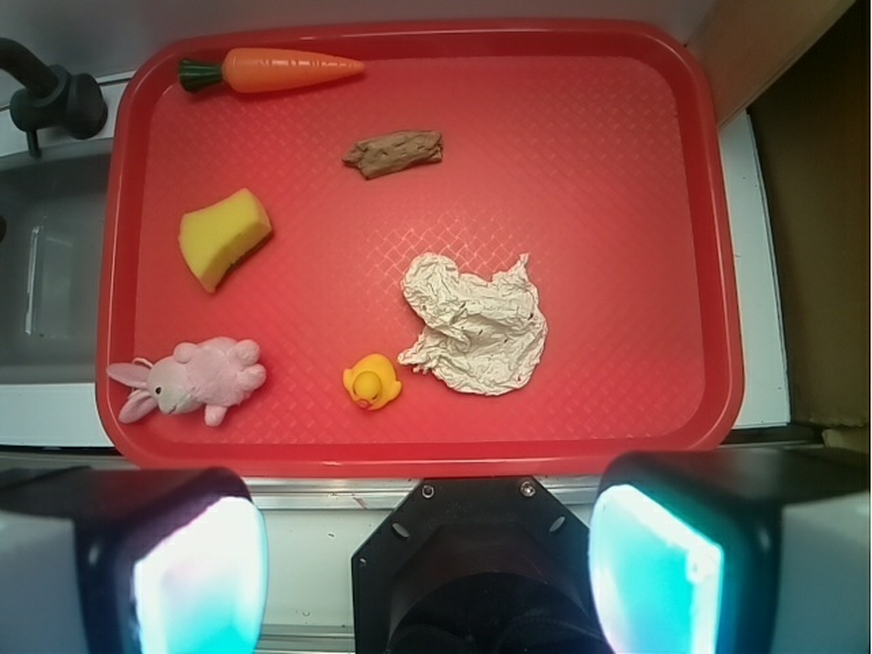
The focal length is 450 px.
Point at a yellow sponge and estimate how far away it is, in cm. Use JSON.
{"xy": [224, 237], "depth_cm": 27.0}
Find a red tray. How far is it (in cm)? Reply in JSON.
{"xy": [600, 81], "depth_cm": 30.1}
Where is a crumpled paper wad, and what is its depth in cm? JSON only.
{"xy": [473, 324], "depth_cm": 26.5}
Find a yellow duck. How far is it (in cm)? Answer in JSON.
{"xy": [372, 382], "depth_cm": 27.0}
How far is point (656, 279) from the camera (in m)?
0.29
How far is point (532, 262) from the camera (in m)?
0.29
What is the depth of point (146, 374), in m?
0.28
